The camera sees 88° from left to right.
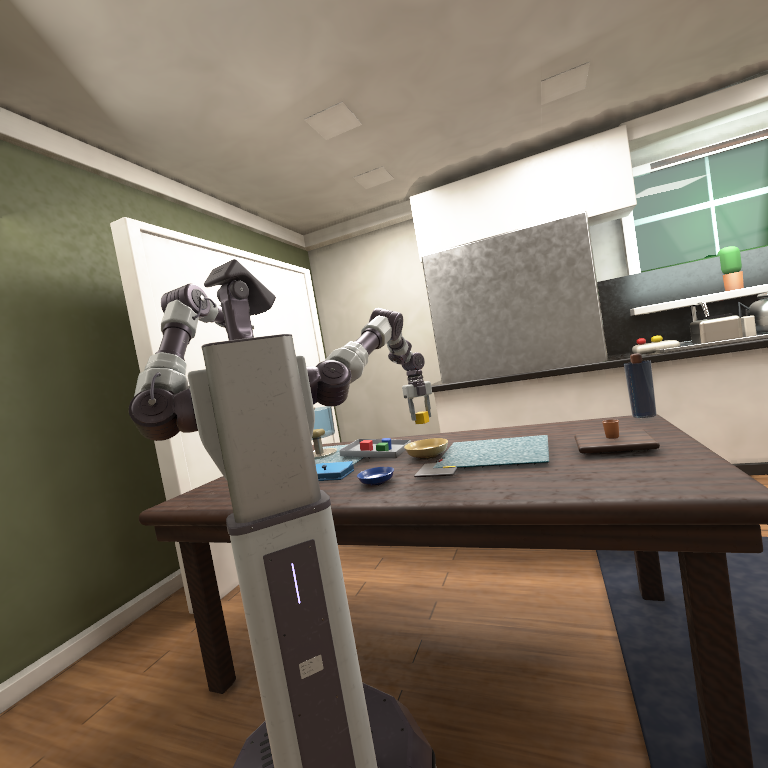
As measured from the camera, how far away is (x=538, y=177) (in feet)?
10.695

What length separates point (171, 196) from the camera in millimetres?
2860

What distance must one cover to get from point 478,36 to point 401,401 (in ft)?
10.167

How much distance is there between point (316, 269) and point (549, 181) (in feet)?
8.411

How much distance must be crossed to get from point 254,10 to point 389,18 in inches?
24.26

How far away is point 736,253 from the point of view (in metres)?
3.009

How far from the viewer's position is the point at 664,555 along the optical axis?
1.947 meters

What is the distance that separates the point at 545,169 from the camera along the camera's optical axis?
10.612 feet

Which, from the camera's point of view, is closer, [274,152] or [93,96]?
[93,96]

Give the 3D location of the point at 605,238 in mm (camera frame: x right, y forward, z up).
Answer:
(1970, 3528, 1294)

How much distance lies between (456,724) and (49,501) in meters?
2.093

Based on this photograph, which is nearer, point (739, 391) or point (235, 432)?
point (235, 432)

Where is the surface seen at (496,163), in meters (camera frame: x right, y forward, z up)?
(1.011, 3.566, 1.982)

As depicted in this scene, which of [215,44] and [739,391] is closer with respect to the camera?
[215,44]

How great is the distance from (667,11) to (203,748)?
3.945m

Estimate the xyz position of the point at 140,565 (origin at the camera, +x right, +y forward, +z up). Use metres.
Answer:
(-1.444, 2.352, -1.076)

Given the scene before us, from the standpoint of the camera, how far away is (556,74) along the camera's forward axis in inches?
97.73

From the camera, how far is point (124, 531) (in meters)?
2.294

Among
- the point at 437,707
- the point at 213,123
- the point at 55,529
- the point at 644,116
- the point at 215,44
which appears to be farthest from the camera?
the point at 644,116

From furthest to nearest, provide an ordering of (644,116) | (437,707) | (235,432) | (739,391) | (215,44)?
(644,116) > (739,391) > (215,44) > (437,707) > (235,432)

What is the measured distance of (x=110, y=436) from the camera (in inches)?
90.36

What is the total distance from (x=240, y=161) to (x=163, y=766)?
10.681ft

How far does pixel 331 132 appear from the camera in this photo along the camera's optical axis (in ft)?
8.767
